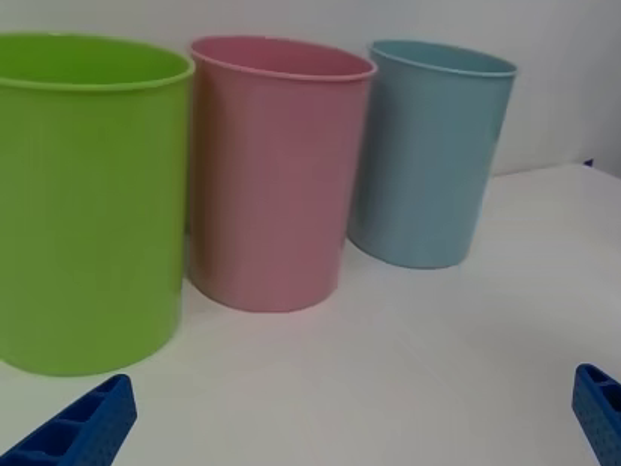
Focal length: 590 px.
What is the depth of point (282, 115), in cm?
44.6
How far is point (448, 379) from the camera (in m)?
0.478
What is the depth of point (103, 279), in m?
0.400
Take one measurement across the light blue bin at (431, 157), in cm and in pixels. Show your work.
Actual span: about 26.0 cm
Edges: (402, 265), (446, 45)
Span in pixels = sqrt((446 - 402)^2 + (265 - 45)^2) = 224 px
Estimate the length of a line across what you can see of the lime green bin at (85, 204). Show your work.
Actual span: about 26.3 cm
Edges: (96, 36), (96, 374)
Span in pixels = 374 - 36 = 338 px
